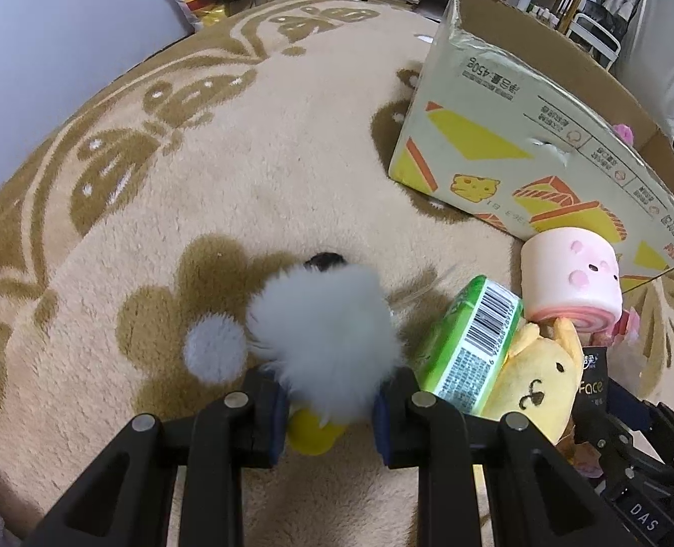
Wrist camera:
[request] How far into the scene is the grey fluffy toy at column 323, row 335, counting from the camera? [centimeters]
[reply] Roughly 8.4cm.
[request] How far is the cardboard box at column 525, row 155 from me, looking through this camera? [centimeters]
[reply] Roughly 13.2cm.
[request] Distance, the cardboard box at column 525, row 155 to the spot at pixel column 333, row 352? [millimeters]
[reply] Roughly 138mm.
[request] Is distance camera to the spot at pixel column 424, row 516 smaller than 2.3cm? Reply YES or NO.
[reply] NO.
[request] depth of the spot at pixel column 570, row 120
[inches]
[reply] Roughly 3.9in.
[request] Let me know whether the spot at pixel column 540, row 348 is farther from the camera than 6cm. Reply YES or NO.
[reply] YES.
